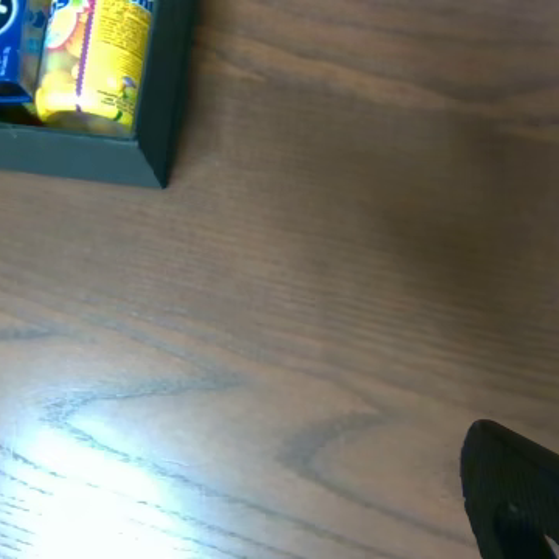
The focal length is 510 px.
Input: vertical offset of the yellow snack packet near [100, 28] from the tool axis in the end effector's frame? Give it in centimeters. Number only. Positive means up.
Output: 7.9
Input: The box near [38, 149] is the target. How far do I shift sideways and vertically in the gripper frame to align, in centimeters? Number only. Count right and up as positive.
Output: [-9.0, 2.3]
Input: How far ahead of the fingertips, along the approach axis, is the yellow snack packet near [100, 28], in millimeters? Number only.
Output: 183
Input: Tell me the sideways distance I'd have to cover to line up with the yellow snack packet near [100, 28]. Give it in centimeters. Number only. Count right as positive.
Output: -5.2
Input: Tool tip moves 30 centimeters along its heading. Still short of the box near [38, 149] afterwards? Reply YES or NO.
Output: NO.
